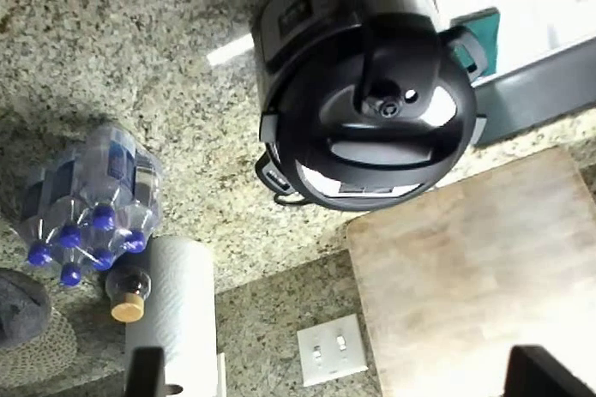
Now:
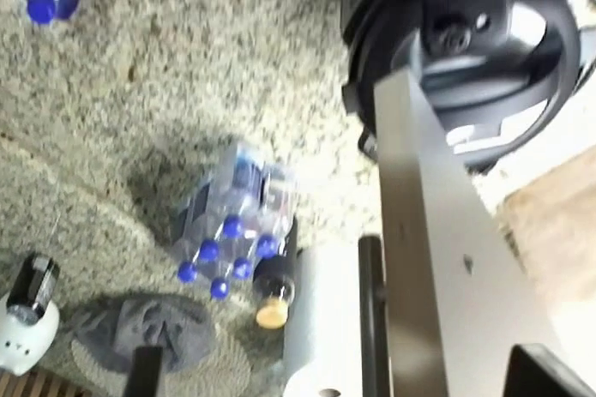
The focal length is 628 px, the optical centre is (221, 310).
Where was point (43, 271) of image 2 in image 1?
out of view
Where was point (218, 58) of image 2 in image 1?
[110, 34]
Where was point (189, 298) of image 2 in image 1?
[28, 276]
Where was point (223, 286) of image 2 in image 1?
[75, 273]
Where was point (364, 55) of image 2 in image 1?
[292, 92]
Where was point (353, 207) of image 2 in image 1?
[211, 208]
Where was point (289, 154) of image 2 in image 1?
[161, 146]
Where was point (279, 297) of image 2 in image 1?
[137, 292]
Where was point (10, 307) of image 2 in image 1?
out of view
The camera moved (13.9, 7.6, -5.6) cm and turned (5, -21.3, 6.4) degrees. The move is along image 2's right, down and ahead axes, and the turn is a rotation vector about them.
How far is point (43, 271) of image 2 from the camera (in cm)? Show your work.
Same point in image 1: out of view, so can't triangulate
Depth by eye ~ 109.3 cm
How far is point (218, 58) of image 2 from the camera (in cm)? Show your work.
Same point in image 1: (110, 34)
Lens distortion: small
Without the rotation = (110, 34) rotated by (-5, 21.3, -6.4) degrees = (319, 99)
Disparity in x = 319 - 218 = 101 px
Pixels from centre = 319 - 221 = 98 px
Depth = (focal length * move right - pixels from centre * move ahead) / disparity = (628 * 13.9 - 98 * (-5.6)) / 101 = (8729.2 - (-548.8)) / 101 = 9278 / 101 = 91.9 cm
